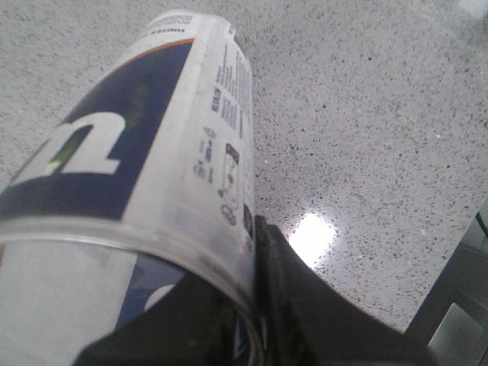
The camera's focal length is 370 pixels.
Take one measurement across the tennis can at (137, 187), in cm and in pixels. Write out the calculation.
Real size: about 7.1 cm
Edges: (8, 187), (253, 187)
Size in the image = 253 - 8 = 245 px
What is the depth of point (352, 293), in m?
0.289
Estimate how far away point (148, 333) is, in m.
0.063
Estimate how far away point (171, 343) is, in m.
0.060
